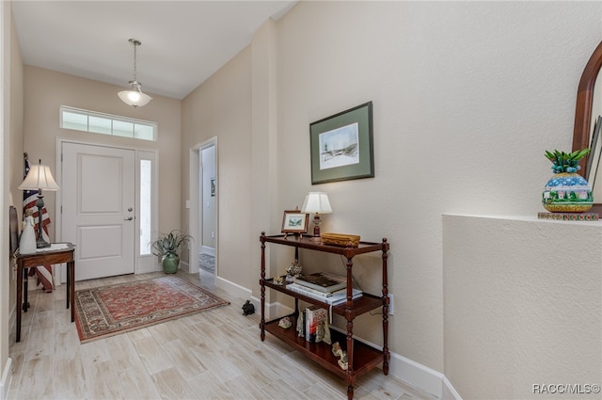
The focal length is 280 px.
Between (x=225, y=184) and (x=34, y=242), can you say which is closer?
(x=34, y=242)

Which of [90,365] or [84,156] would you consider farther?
[84,156]

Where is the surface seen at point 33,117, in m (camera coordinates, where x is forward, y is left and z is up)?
(3.72, 3.54, 1.10)

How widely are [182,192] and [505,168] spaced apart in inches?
186

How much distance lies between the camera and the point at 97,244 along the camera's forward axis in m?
4.21

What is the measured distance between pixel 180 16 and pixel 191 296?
3039 mm

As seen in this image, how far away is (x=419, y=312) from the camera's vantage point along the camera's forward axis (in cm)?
170

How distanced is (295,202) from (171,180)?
3210 millimetres

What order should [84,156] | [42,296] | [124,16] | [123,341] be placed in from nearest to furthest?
[123,341] < [124,16] < [42,296] < [84,156]

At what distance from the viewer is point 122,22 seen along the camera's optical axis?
9.45 feet

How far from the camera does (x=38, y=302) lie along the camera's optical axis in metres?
3.19

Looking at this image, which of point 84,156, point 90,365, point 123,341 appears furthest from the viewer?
point 84,156

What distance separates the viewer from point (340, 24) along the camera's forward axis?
219 centimetres

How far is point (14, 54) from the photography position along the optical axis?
2.82m

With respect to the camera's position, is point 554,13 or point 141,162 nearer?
point 554,13

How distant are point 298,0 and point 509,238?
261cm

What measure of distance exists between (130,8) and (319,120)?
2156 mm

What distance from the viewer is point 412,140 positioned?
68.8 inches

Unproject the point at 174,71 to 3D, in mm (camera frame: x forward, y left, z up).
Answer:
(3939, 1773, 1806)

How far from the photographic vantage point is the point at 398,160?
1825mm

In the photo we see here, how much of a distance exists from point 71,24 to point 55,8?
0.78 feet

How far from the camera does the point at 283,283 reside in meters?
2.26

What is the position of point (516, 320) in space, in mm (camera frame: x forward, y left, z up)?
(1073, -824, -460)
